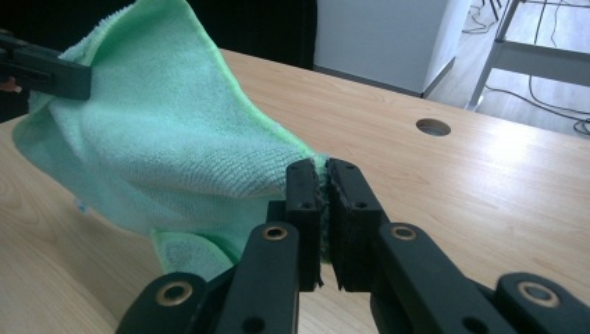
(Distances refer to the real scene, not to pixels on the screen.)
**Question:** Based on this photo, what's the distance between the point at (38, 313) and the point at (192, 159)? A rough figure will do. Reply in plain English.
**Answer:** Roughly 0.22 m in a straight line.

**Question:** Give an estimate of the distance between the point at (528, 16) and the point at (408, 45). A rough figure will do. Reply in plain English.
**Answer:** They're about 1.79 m apart.

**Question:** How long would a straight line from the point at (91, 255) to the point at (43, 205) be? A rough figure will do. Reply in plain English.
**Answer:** About 0.11 m.

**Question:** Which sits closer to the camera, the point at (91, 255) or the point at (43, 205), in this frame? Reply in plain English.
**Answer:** The point at (91, 255) is in front.

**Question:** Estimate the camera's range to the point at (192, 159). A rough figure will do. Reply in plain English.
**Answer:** The depth is 0.15 m.

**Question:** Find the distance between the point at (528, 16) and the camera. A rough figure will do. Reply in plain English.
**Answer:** 2.72 m from the camera.

